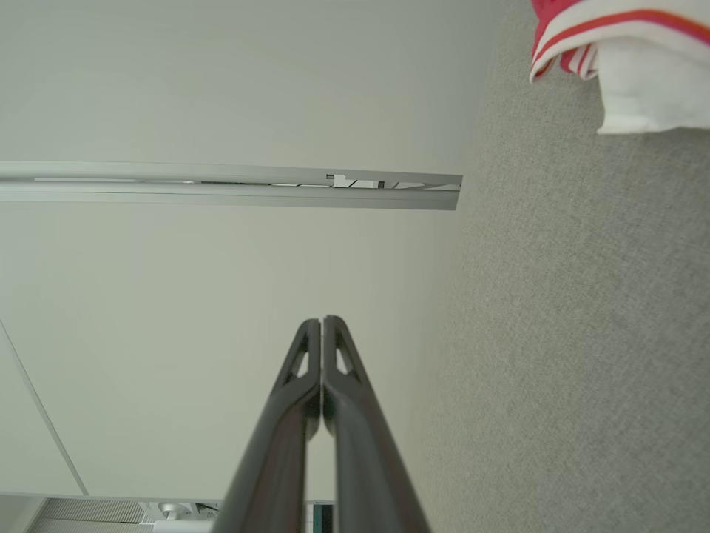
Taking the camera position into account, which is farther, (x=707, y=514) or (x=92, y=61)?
(x=92, y=61)

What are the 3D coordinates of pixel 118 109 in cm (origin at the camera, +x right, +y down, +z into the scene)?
(-41.3, -27.5, 61.6)

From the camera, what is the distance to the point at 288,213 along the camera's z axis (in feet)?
2.30

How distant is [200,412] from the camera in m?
0.84

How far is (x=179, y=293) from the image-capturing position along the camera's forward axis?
737mm

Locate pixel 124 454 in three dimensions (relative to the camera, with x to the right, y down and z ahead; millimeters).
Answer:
(-606, 495, 864)

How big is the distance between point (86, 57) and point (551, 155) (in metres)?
0.73

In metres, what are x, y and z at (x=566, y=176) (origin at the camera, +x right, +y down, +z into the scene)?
(0.114, -0.048, 0.212)

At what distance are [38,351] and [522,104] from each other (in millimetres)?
1016

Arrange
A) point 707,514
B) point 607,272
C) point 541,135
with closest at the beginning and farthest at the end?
1. point 707,514
2. point 607,272
3. point 541,135

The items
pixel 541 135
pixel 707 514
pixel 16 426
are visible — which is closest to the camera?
pixel 707 514

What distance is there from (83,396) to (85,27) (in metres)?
0.77

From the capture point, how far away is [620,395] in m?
0.16

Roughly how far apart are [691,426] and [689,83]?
12.7cm

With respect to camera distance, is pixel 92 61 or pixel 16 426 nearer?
pixel 92 61

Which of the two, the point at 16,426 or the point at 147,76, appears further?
the point at 16,426

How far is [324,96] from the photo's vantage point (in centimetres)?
63.3

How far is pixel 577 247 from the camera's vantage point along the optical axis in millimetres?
198

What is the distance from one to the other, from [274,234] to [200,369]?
371 mm

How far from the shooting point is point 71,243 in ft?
2.24

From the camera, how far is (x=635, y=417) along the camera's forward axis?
6.13 inches

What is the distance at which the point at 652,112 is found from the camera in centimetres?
16.4

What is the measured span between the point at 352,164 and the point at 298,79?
164 millimetres
